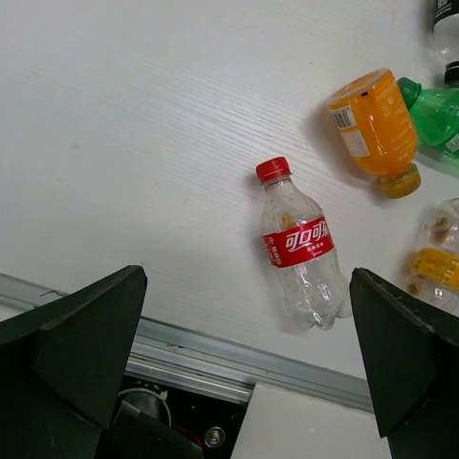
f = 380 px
In camera coordinates, the orange bottle has a depth of 32.4 cm.
To line the gripper up with the orange bottle, it needs to move 9.9 cm right.
